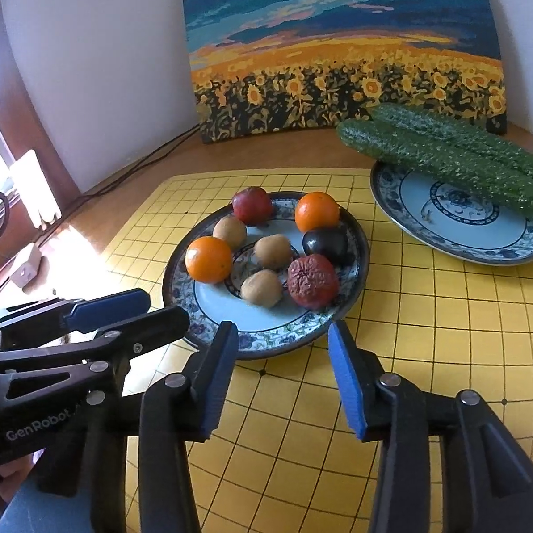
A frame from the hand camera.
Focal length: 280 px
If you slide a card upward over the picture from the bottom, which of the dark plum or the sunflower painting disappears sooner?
the dark plum
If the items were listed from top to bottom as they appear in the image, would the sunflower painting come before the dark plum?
yes
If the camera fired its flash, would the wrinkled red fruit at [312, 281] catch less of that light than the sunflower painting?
no
